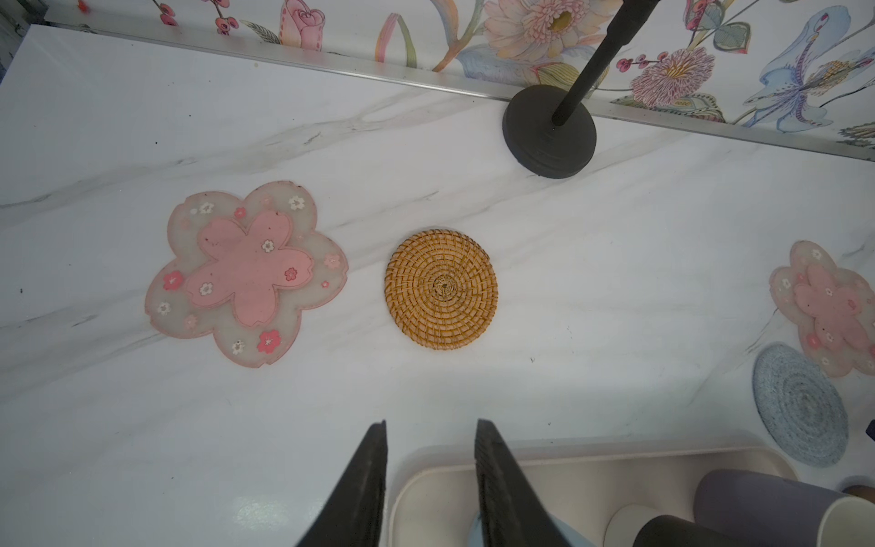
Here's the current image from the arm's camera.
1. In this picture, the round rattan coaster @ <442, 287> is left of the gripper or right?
My answer: right.
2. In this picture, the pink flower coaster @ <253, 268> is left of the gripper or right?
My answer: left.
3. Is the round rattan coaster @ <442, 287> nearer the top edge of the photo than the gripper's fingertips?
Yes.
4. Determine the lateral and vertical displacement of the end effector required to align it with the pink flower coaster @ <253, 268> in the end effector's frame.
The in-plane displacement from the gripper axis to the pink flower coaster @ <253, 268> amounts to 0.151 metres to the left and 0.033 metres down.
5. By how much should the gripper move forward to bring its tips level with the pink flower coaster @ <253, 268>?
The pink flower coaster @ <253, 268>: 0.177 metres.
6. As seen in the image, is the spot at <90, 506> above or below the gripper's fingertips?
The spot at <90, 506> appears below the gripper's fingertips in the image.
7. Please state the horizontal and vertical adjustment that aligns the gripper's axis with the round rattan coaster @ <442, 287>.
Shift 0.012 metres to the right and 0.057 metres down.
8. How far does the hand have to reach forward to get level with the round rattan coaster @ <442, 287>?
0.186 metres in the pointing direction.
